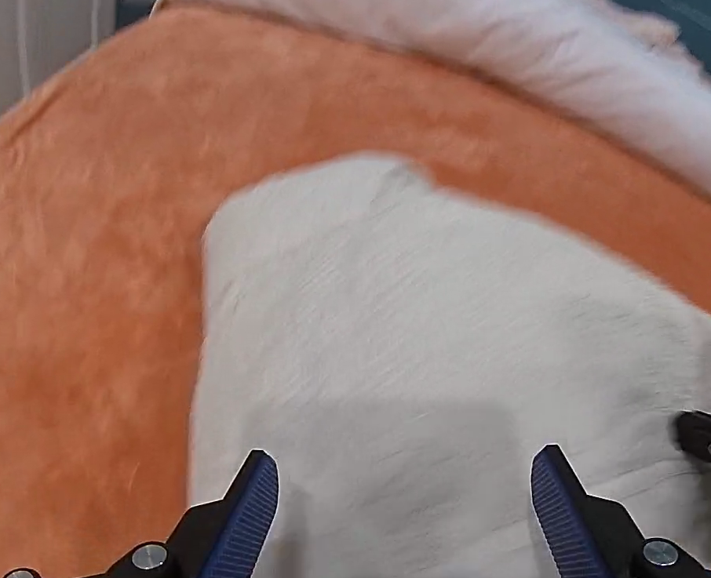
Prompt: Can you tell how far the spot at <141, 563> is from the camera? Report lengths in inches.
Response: 2.7 inches

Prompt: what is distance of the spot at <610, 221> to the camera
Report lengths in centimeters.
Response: 51.1 centimeters

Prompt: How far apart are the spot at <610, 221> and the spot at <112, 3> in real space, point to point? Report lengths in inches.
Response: 63.8 inches

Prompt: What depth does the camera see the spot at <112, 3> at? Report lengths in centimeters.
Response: 126.7 centimeters

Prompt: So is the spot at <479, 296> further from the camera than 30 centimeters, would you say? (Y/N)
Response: N

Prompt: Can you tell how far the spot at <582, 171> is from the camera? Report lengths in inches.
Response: 23.2 inches

